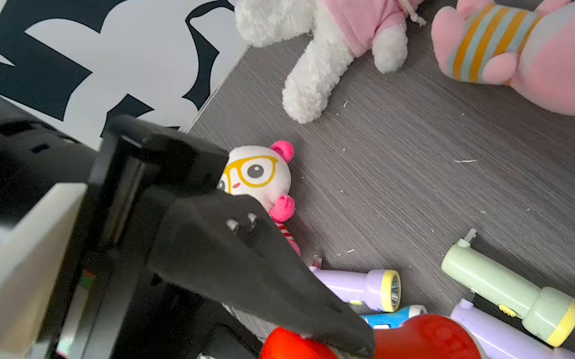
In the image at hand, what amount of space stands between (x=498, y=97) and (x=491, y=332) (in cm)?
25.2

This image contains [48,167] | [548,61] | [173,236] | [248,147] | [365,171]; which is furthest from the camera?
[248,147]

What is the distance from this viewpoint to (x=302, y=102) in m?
0.482

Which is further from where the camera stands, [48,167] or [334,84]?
[334,84]

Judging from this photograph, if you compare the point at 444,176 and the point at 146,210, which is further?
the point at 444,176

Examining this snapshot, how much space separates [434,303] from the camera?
367 mm

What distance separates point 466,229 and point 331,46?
0.285 meters

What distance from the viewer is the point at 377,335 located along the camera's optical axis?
12.2 centimetres

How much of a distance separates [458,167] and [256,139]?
0.322 m

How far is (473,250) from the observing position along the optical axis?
34.2 centimetres

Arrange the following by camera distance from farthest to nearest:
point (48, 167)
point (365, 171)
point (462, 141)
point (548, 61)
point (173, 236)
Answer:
point (365, 171) > point (462, 141) > point (548, 61) > point (48, 167) > point (173, 236)

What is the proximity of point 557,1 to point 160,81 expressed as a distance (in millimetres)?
609

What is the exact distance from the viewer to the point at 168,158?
0.112 meters

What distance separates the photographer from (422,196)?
1.342 feet

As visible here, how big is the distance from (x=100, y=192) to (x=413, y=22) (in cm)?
48.9

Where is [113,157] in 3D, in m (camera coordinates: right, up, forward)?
(-0.051, 0.005, 0.101)

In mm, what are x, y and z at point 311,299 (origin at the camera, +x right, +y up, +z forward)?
(8, -38, 108)

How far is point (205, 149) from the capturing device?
123 millimetres

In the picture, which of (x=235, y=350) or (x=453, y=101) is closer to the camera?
(x=235, y=350)

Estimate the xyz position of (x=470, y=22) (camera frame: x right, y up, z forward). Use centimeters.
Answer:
(19.5, 15.3, 36.5)

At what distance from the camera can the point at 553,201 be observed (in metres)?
0.338

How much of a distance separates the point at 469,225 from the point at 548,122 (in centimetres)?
13.2

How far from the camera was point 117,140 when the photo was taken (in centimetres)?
10.1
